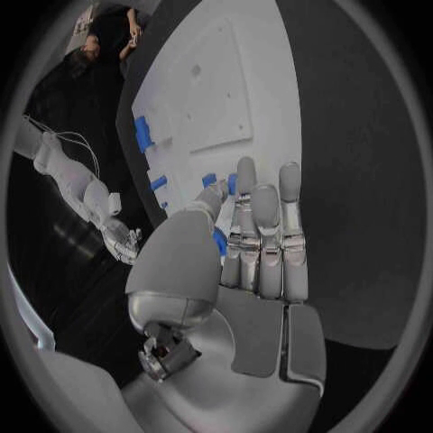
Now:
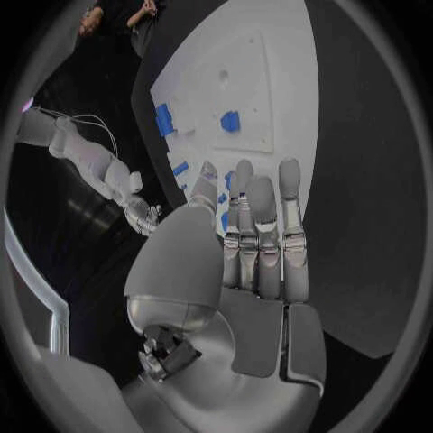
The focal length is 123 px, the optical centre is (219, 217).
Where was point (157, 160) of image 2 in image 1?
[139, 181]
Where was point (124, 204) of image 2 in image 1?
[103, 227]
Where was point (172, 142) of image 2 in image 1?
[151, 156]
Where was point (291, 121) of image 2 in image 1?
[268, 100]
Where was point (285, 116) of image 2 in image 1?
[261, 97]
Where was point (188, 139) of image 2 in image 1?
[166, 149]
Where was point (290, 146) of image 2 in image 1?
[271, 128]
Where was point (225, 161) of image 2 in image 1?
[203, 162]
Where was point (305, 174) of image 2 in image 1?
[290, 156]
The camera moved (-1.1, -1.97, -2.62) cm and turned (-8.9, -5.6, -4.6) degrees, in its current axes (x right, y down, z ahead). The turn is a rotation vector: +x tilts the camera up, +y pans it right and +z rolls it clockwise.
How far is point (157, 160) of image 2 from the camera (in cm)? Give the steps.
Same point in image 1: (139, 181)
Lens distortion: too large to triangulate
Depth ≈ 54.6 cm
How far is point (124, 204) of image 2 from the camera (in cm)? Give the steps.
Same point in image 1: (103, 227)
Lens distortion: too large to triangulate
Depth ≈ 32.5 cm
